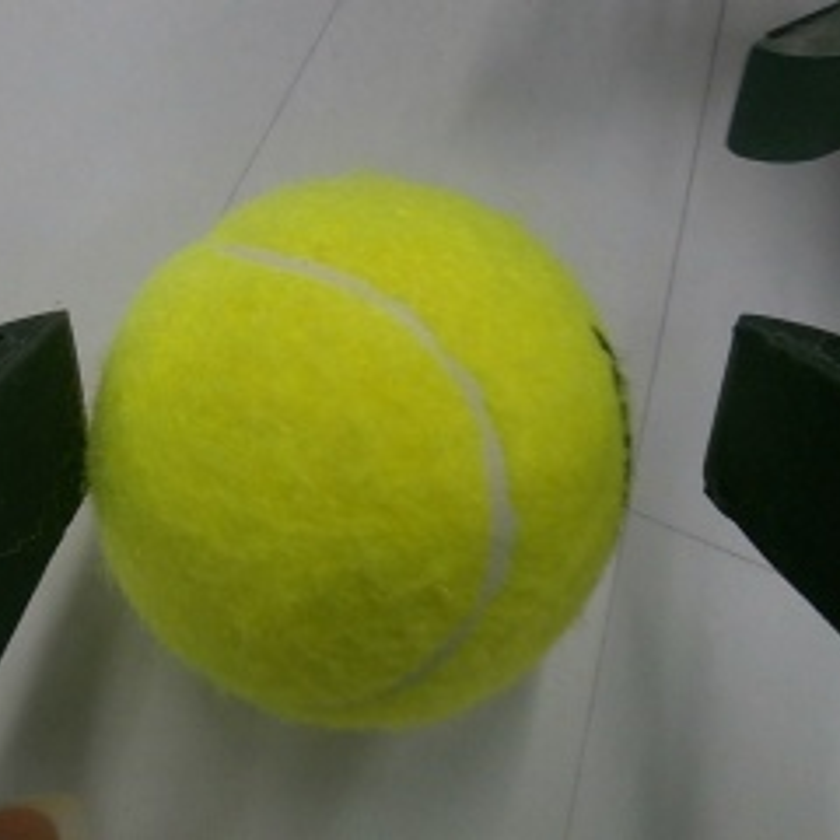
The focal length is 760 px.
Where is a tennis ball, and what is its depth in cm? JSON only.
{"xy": [358, 460], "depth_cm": 6.7}
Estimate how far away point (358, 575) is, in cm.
6.8
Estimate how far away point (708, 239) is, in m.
0.18
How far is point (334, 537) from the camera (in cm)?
6.8
